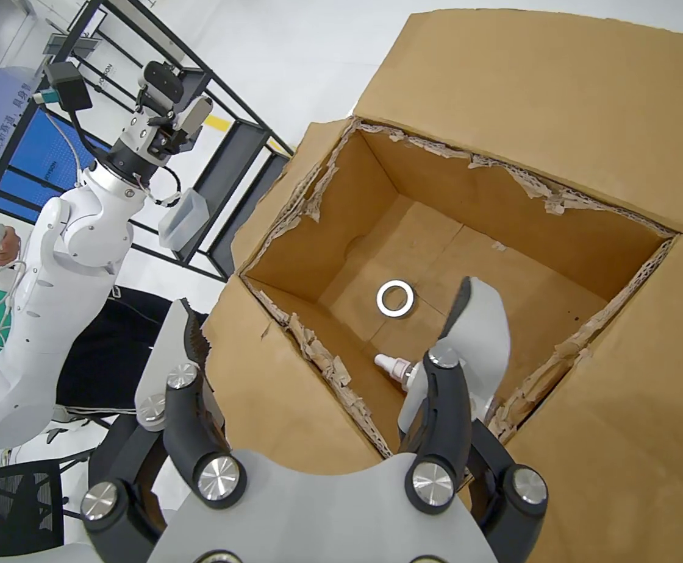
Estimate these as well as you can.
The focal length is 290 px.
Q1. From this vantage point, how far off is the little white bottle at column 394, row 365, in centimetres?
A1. 35.5 centimetres

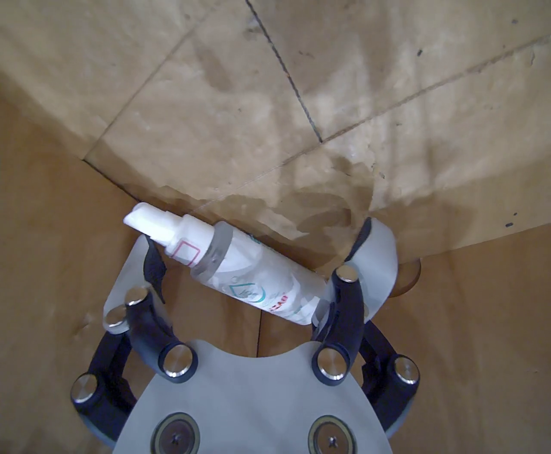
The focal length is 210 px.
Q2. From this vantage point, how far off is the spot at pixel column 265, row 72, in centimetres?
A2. 7.3 centimetres

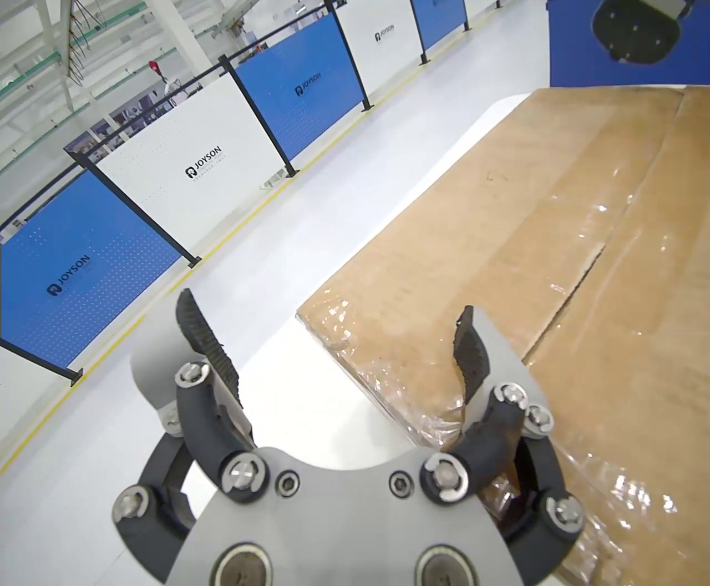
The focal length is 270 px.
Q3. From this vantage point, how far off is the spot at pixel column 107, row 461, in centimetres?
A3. 141.9 centimetres

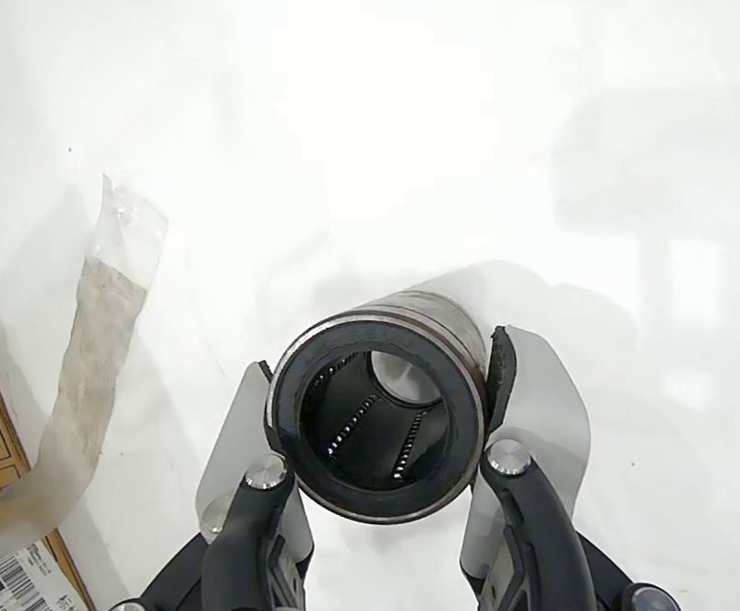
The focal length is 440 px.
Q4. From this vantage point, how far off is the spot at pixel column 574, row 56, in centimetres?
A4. 14.2 centimetres

